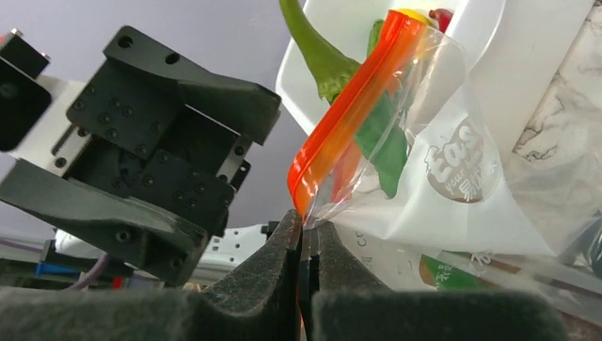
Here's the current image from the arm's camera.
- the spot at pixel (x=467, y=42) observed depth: 301 millimetres
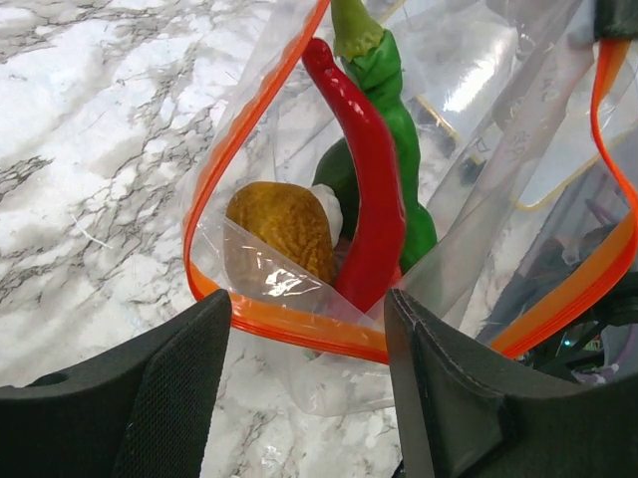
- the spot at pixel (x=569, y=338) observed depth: 478 millimetres
